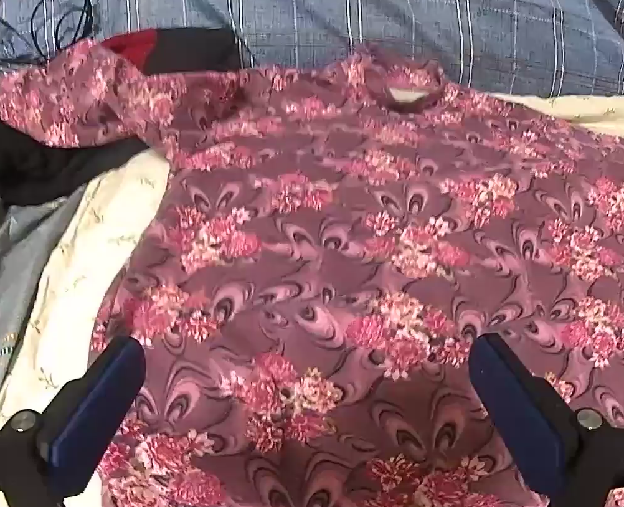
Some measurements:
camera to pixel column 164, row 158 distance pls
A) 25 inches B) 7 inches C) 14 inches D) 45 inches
C
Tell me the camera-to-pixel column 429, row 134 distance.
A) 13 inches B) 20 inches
A
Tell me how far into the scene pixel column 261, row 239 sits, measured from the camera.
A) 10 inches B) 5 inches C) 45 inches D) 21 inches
A
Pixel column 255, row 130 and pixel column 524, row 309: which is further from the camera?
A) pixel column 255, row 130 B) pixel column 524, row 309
A
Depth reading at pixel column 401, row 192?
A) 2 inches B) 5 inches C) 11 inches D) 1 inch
C
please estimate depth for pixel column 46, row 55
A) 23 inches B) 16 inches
B
